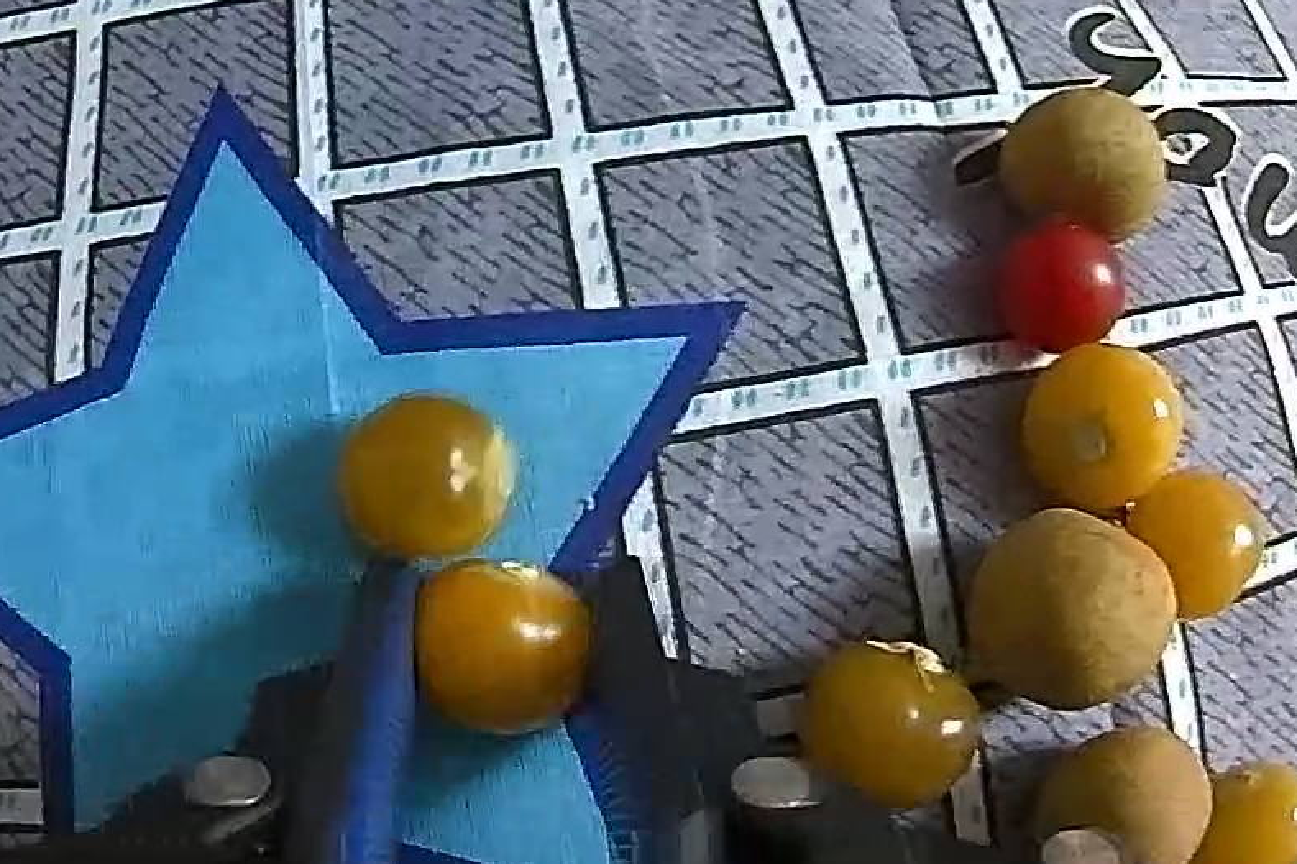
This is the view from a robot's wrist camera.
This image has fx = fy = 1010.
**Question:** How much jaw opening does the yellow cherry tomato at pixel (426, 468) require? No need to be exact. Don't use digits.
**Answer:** Two centimetres.

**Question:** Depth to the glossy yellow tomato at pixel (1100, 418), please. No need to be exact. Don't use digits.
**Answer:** Twelve centimetres.

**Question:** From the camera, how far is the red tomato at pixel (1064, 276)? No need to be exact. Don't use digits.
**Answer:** Thirteen centimetres.

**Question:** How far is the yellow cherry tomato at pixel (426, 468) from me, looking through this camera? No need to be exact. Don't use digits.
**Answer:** Twelve centimetres.

